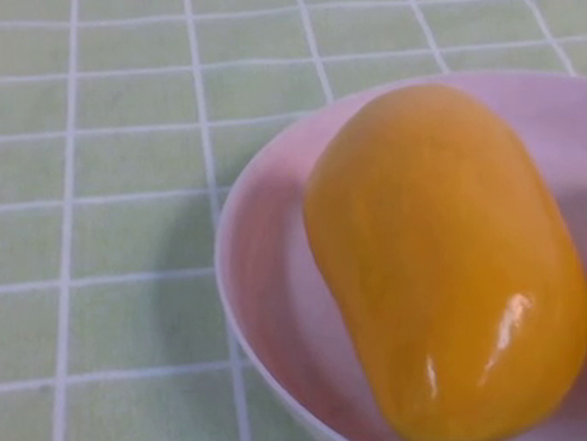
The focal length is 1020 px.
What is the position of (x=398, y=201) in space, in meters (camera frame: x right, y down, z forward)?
(0.026, -0.005, 0.250)

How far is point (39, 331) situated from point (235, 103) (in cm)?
13.1

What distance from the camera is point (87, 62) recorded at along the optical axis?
413 millimetres

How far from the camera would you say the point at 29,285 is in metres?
0.31

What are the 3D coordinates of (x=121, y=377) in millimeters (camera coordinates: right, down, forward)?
(-48, 43, 282)

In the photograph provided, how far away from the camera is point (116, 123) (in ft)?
1.25

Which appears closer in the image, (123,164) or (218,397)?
(218,397)

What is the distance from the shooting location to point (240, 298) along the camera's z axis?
0.935ft

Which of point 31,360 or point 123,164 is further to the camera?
point 123,164

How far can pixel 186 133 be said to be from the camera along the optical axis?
374 millimetres

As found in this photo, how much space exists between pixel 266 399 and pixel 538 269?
0.08 metres

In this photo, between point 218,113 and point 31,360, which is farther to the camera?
point 218,113

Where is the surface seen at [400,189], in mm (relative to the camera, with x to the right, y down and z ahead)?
(26, -7, 252)

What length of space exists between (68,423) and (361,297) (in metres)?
0.09

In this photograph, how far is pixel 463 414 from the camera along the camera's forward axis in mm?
223

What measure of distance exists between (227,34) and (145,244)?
0.14 m

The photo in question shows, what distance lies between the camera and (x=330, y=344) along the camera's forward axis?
11.33 inches

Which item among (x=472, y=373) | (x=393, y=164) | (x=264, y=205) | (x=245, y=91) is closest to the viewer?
(x=472, y=373)

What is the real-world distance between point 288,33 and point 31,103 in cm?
11.0

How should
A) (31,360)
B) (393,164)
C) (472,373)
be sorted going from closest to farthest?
(472,373)
(393,164)
(31,360)

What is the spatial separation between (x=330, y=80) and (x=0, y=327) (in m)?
0.17

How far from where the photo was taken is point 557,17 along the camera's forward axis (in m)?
0.44

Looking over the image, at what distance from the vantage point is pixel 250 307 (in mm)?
288
